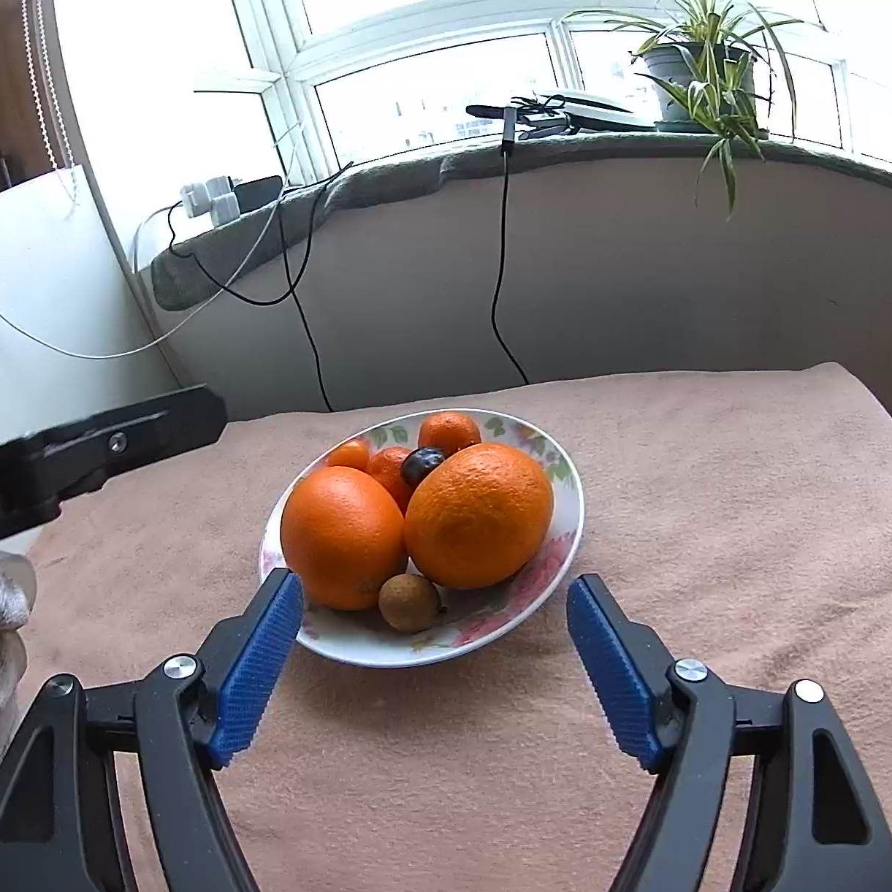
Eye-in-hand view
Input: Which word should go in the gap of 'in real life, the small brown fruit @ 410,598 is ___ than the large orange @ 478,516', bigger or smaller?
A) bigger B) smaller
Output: B)
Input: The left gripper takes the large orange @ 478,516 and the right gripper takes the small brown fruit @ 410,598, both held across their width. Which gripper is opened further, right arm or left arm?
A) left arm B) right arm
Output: A)
